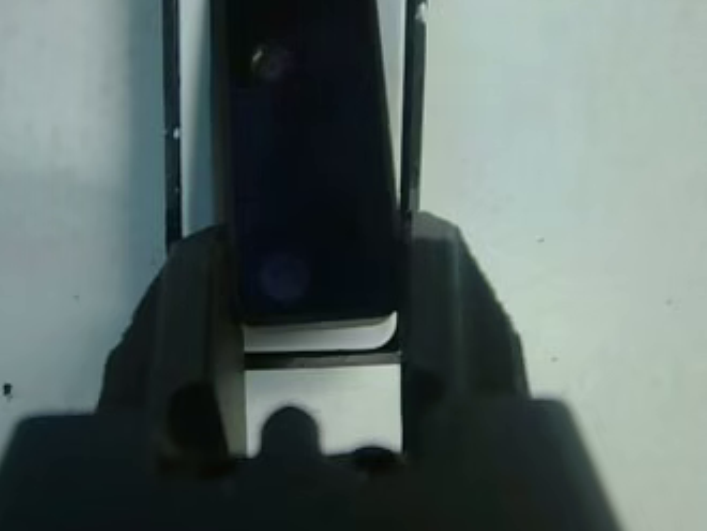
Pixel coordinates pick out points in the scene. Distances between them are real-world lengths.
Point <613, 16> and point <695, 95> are 3 centimetres apart.
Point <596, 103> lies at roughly 16 centimetres from the camera.
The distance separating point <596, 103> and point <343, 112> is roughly 8 centimetres.
